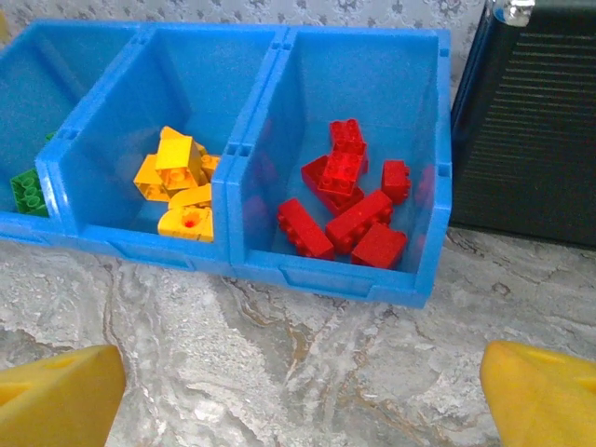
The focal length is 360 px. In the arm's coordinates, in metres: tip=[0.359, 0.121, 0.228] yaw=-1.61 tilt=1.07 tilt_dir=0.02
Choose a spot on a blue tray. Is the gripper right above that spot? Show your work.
Blue tray: at (257, 92)
Spot straight below the gripper: (331, 440)
Offset right in the image ≈ -0.043 m
Offset up in the image ≈ 0.243 m
Image right, in the arm's axes = (cos(yaw), sin(yaw)) = (cos(-1.61), sin(-1.61)) = (-0.039, -0.999)
Image up, in the arm's axes = (-sin(yaw), cos(yaw)) = (0.999, -0.039)
Move = offset right * image right + offset up * image up = -0.043 * (-0.039, -0.999) + 0.243 * (0.999, -0.039) = (0.244, 0.033) m
Goal = tip + move = (0.359, 0.121) + (0.244, 0.033) = (0.603, 0.154) m
Distance to move = sqrt(0.244^2 + 0.033^2) = 0.246 m
Lined up (within 0.02 m)? 0.246 >= 0.02, so no
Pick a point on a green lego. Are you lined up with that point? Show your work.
Green lego: at (25, 185)
Spot straight below the gripper: (331, 440)
Offset right in the image ≈ -0.323 m
Offset up in the image ≈ 0.246 m
Image right, in the arm's axes = (cos(yaw), sin(yaw)) = (cos(-1.61), sin(-1.61)) = (-0.039, -0.999)
Image up, in the arm's axes = (-sin(yaw), cos(yaw)) = (0.999, -0.039)
Move = offset right * image right + offset up * image up = -0.323 * (-0.039, -0.999) + 0.246 * (0.999, -0.039) = (0.258, 0.313) m
Goal = tip + move = (0.359, 0.121) + (0.258, 0.313) = (0.617, 0.434) m
Distance to move = sqrt(0.258^2 + 0.313^2) = 0.406 m
Lined up (within 0.02 m)? 0.406 >= 0.02, so no
